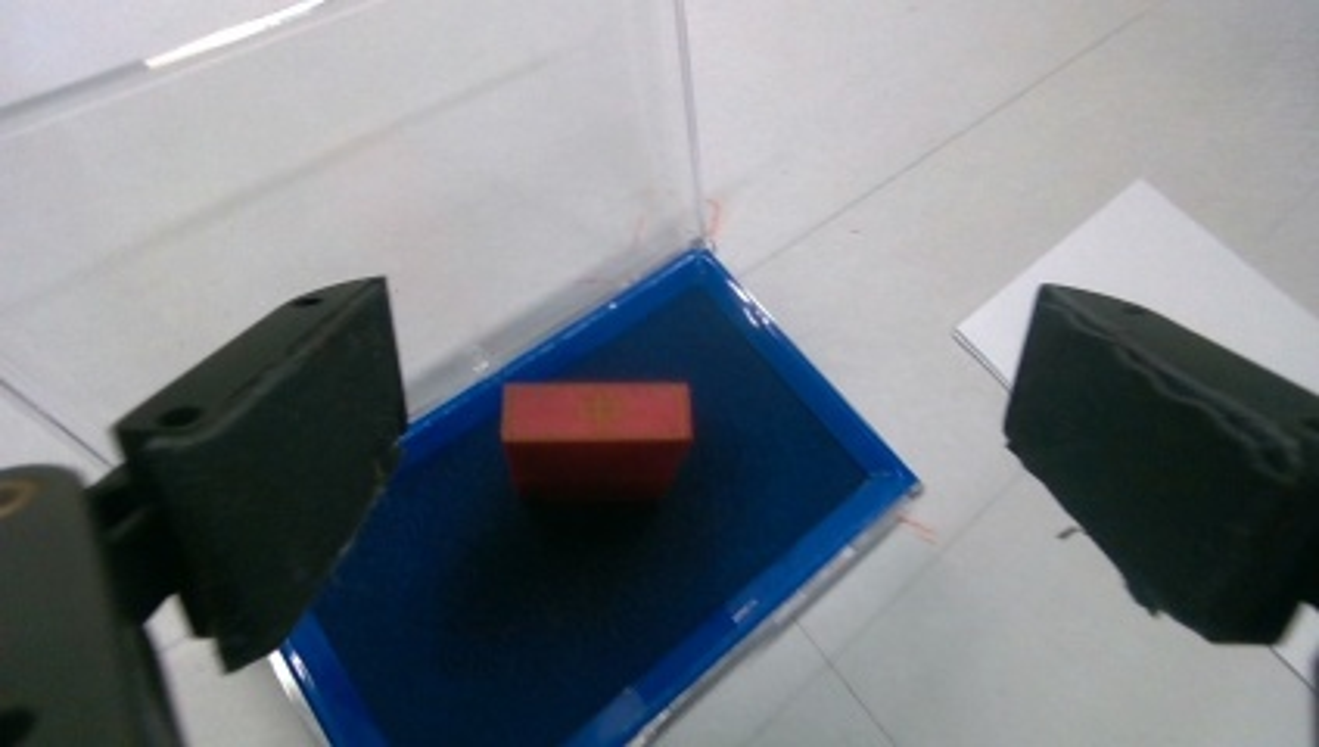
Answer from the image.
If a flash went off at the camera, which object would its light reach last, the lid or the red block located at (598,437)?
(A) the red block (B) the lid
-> B
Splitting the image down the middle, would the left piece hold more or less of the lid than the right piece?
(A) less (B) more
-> B
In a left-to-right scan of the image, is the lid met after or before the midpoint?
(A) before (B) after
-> A
